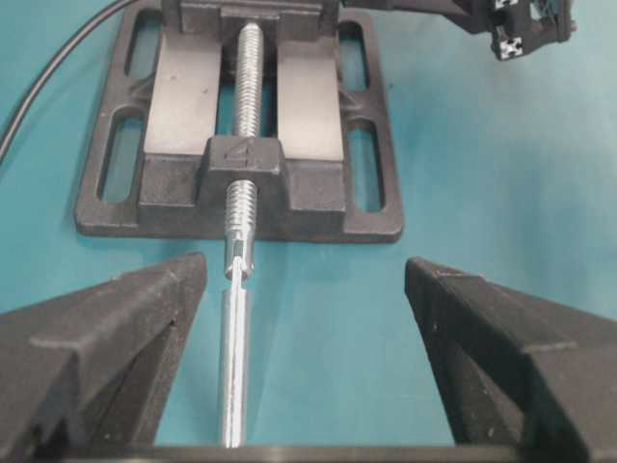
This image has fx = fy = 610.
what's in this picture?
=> a dark metal vise with a threaded screw and a silver rod sits in front of two dark gripper fingers.
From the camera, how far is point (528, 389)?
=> Measured from the camera, point (528, 389) is 9.7 centimetres away.
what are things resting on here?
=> a plain teal-blue surface.
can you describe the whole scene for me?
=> a grey metal vise with slotted sides lies on a blue-green surface, with its screw and a shiny rod pointing toward the camera. two dark gripper fingers come in from the bottom left and right, on either side of the rod. a dark cable curves in at the top left, and part of a dark object with a small black and white pattern shows at the top right.
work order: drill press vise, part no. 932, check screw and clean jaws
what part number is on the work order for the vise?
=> the part number is 932.
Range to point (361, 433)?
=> The camera sees point (361, 433) at a depth of 25.7 centimetres.
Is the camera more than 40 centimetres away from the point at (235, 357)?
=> no
